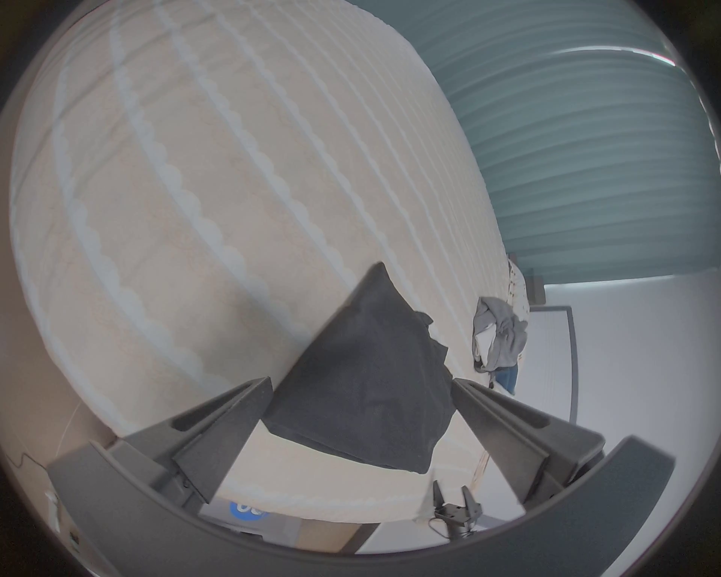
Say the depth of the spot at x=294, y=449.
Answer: 149 mm
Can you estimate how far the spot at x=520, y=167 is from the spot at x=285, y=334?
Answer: 1635 mm
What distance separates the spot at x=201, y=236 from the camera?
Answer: 117 mm
